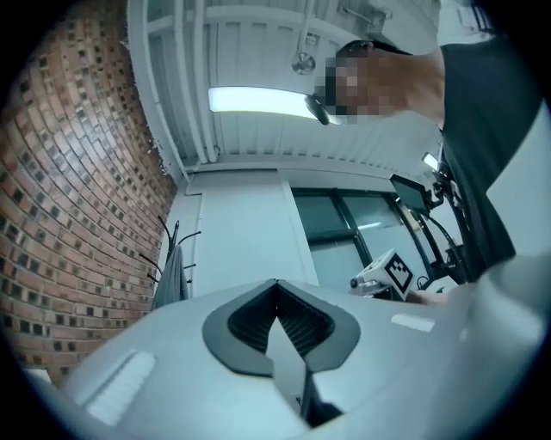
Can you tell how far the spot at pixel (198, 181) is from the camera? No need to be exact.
Somewhere near 147 cm.

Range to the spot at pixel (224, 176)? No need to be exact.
158 cm or so.

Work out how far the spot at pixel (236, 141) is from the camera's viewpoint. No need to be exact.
The depth is 150 cm.

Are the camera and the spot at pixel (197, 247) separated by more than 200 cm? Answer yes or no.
no

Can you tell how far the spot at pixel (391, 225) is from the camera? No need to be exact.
Roughly 202 cm from the viewpoint.

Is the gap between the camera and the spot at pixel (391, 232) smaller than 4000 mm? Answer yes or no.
yes

